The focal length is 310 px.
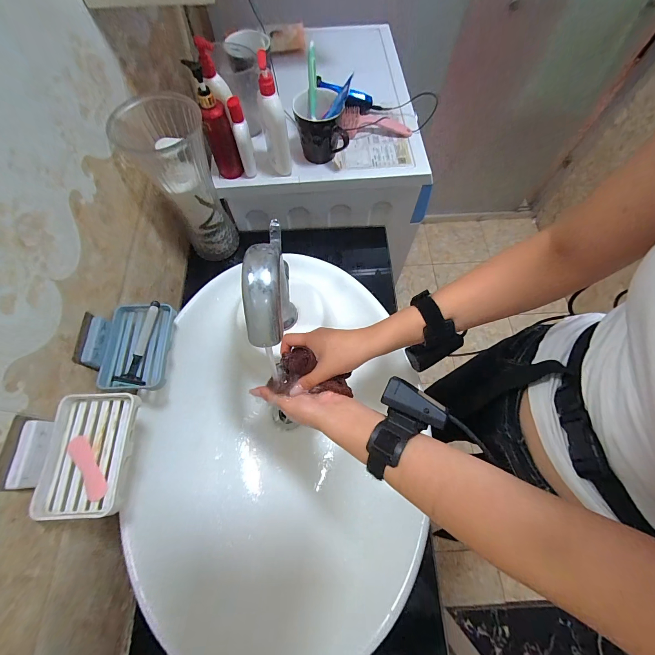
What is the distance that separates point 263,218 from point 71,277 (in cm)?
42.0

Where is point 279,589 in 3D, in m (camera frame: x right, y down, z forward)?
(-0.064, 0.355, 0.420)

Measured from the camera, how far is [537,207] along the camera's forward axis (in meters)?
1.599

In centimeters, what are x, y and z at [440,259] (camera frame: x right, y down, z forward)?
(55.6, -33.4, 153.1)

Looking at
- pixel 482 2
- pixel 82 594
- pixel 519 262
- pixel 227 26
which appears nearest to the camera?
pixel 519 262

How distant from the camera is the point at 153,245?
0.587 m

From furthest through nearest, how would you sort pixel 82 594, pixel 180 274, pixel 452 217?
pixel 452 217 → pixel 180 274 → pixel 82 594

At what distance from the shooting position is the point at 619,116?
1.174 meters

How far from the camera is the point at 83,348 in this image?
40.2 cm

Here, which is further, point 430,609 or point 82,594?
point 430,609

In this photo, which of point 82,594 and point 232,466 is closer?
point 82,594

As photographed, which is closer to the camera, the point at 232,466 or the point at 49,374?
the point at 49,374

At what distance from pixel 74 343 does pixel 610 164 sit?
1.795 m

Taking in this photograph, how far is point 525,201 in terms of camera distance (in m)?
1.589

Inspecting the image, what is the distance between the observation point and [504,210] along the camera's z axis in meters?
1.625

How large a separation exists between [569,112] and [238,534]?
183.1cm

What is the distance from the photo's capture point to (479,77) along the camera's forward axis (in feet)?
3.809

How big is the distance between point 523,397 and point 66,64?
0.716 meters

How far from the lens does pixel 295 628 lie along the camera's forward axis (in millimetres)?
384

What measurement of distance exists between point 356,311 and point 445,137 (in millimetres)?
1259

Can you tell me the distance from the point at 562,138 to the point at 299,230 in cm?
138.8

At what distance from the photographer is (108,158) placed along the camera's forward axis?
1.544 ft

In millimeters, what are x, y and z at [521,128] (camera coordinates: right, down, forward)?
(841, -867, 1349)
